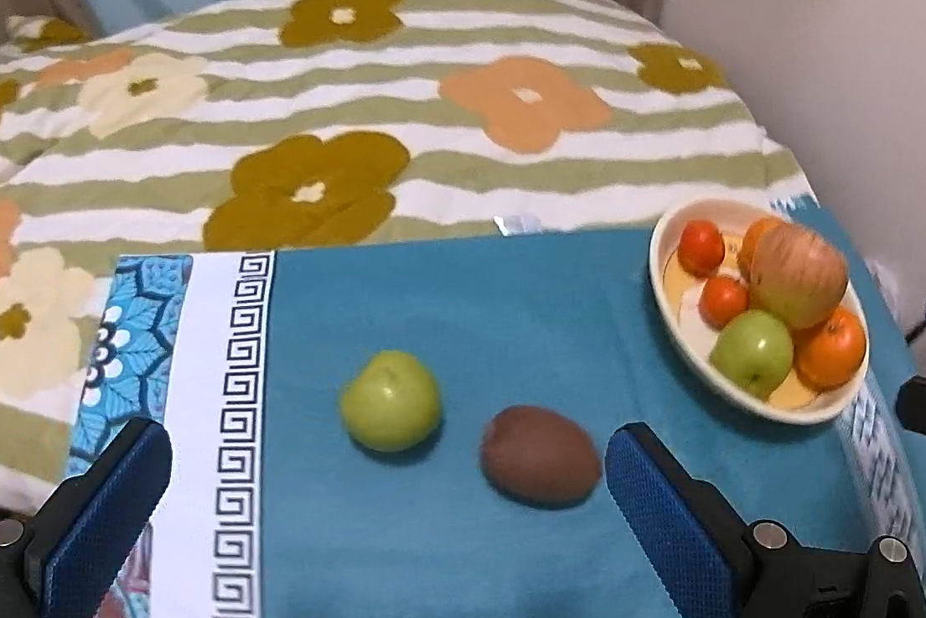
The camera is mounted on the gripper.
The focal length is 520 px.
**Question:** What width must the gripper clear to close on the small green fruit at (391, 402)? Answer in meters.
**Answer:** about 0.052 m

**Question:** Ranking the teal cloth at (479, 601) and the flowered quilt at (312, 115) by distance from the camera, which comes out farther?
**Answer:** the flowered quilt

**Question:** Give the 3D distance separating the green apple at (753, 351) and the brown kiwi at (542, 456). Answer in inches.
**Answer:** about 5.7 in

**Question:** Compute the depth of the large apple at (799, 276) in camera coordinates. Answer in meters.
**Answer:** about 0.235 m

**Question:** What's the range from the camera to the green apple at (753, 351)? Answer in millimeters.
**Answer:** about 244 mm

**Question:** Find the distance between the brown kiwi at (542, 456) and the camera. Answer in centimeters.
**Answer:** about 23.5 cm

